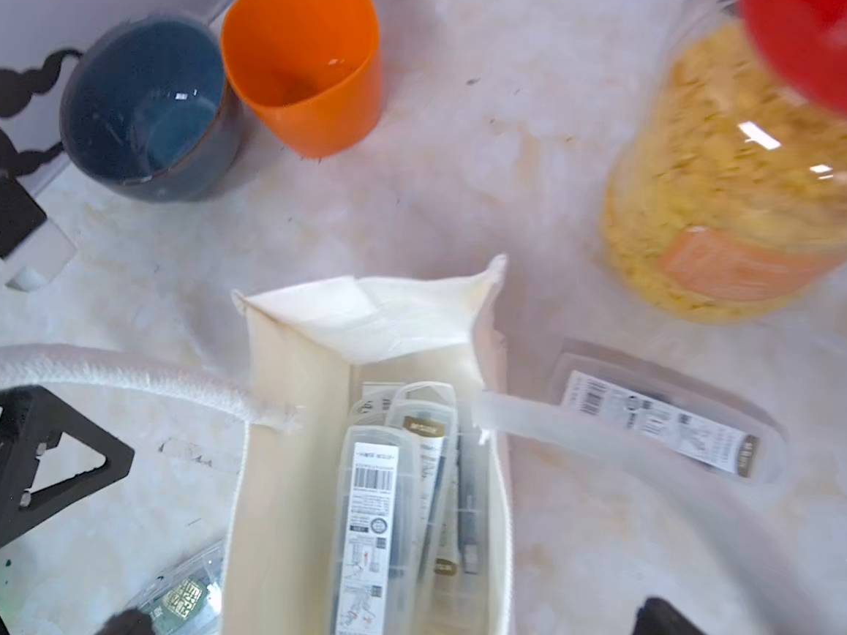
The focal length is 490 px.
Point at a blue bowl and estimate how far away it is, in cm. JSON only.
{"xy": [151, 110], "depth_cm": 42.9}
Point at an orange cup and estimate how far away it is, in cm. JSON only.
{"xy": [302, 55], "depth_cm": 41.1}
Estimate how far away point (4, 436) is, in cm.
20.9
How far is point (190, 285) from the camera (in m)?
0.401
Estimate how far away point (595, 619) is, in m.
0.302
